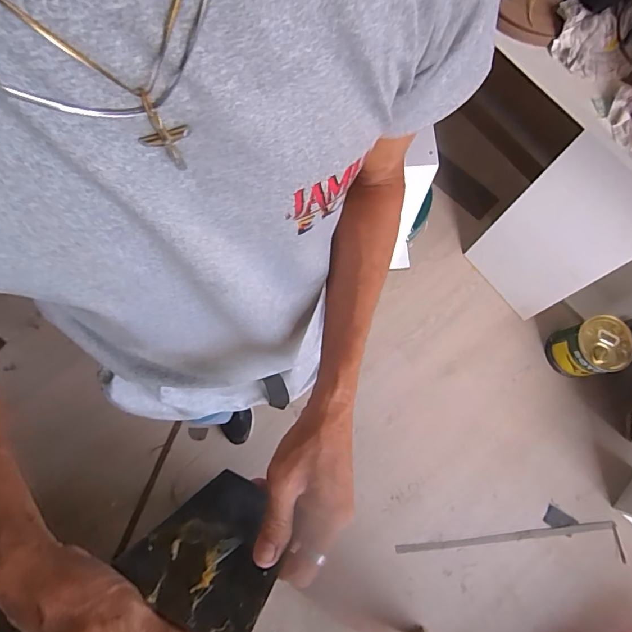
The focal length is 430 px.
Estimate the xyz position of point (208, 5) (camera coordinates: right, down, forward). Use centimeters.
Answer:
(-3.6, -10.5, 14.6)

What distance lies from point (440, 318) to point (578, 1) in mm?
911

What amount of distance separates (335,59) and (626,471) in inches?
66.21

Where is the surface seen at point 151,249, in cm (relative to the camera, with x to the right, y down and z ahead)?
(-8.6, -3.5, 23.1)

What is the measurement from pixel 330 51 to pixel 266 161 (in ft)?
0.18

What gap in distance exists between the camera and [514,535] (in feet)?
4.32

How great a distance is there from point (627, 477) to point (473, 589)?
2.021 ft

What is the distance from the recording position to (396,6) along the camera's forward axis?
0.19 meters

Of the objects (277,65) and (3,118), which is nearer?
(3,118)

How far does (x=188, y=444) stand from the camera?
1.39 meters

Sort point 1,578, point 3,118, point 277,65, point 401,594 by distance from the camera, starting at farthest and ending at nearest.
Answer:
point 401,594
point 1,578
point 277,65
point 3,118

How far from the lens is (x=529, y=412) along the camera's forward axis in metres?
1.41

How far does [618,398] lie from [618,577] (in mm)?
548

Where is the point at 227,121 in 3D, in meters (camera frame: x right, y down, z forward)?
(-0.037, -0.082, 0.182)

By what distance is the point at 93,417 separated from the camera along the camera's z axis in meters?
1.46

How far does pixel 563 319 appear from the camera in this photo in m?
1.40

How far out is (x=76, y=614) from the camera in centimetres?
26.5

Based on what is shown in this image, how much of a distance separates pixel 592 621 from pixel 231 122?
1.75 m

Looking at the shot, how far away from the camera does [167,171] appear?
0.655 ft

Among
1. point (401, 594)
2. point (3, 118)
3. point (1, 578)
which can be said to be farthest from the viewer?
point (401, 594)

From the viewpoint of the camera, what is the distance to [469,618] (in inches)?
50.41

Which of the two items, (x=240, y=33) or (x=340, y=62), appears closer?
(x=240, y=33)
